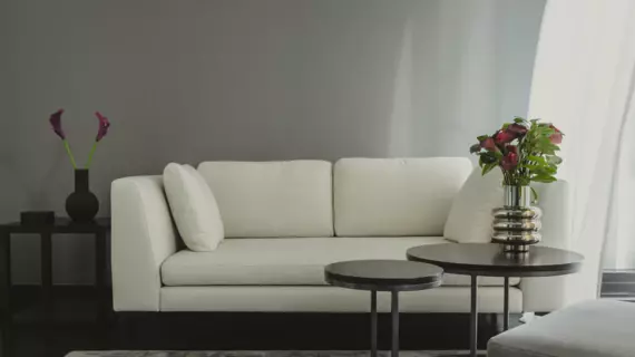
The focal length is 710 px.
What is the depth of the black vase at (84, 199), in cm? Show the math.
Endpoints: (82, 168), (82, 222)
True size ~ 28.1 cm
Size in pixels = 222 - 168 = 54 px
Depth = focal length * true size / size in pixels = 710 * 28.1 / 54 = 369.5 cm
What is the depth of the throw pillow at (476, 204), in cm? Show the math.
Endpoints: (494, 168), (469, 242)
True size ~ 35.8 cm
Size in pixels = sqrt((494 - 469)**2 + (242 - 168)**2) = 78 px
Depth = focal length * true size / size in pixels = 710 * 35.8 / 78 = 325.9 cm
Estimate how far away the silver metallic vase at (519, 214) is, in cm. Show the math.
Endpoints: (516, 185), (516, 252)
True size ~ 24.1 cm
Size in pixels = 252 - 185 = 67 px
Depth = focal length * true size / size in pixels = 710 * 24.1 / 67 = 255.4 cm
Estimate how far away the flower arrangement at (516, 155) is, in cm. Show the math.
Endpoints: (469, 150), (560, 150)
True size ~ 32.3 cm
Size in pixels = 560 - 469 = 91 px
Depth = focal length * true size / size in pixels = 710 * 32.3 / 91 = 252.0 cm
